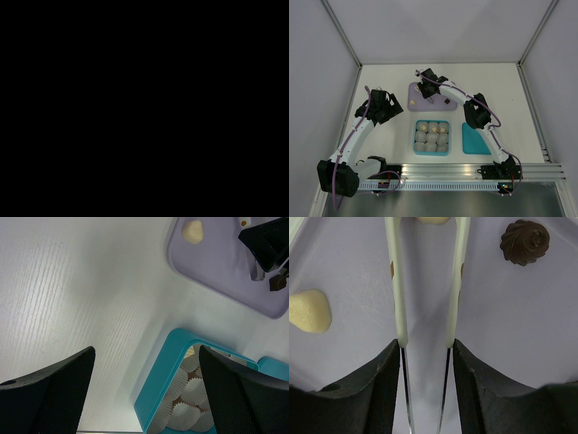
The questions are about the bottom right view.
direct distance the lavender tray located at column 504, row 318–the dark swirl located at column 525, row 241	2 in
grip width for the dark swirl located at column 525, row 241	1 in
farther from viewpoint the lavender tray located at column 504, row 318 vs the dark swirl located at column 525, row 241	the lavender tray
